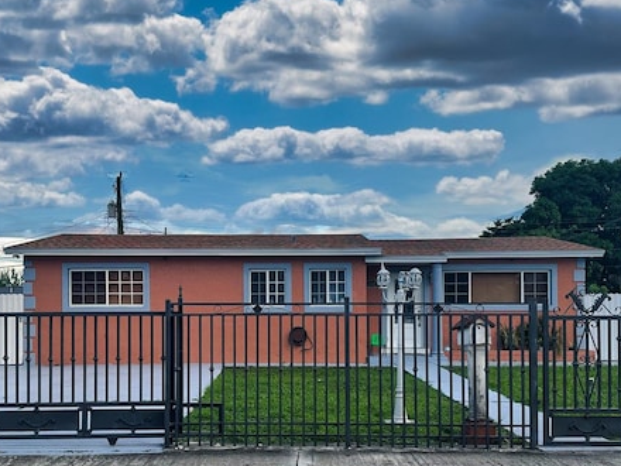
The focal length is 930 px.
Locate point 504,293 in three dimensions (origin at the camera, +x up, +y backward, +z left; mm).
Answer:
(-1492, -23177, -4812)

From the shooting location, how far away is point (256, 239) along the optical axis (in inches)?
923

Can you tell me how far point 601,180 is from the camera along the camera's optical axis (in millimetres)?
47782

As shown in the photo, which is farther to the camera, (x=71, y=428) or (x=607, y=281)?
(x=607, y=281)

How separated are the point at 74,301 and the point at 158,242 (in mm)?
2474

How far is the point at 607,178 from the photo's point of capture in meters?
47.7

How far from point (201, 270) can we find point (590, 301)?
9.25 m

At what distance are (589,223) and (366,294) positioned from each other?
2631 centimetres

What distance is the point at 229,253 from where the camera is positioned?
21.8 meters

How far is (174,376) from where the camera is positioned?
358 inches

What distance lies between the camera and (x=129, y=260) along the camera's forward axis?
2200cm

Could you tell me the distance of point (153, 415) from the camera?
8.99 metres

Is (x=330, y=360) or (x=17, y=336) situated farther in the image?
(x=330, y=360)

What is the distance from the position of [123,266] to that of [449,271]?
8.09 metres

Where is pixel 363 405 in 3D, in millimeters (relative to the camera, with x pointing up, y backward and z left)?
(-2406, -12886, -735)

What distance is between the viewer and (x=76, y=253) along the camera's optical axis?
844 inches

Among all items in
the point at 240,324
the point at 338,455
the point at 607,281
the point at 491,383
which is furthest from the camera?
the point at 607,281

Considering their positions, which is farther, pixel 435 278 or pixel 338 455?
pixel 435 278

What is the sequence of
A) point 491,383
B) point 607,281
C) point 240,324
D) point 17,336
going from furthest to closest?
1. point 607,281
2. point 240,324
3. point 491,383
4. point 17,336

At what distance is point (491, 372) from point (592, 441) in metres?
9.69

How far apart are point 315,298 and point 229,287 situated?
209 cm

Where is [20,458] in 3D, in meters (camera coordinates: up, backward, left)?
(-2.14, -8.67, 2.75)

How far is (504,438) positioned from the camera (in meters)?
9.22
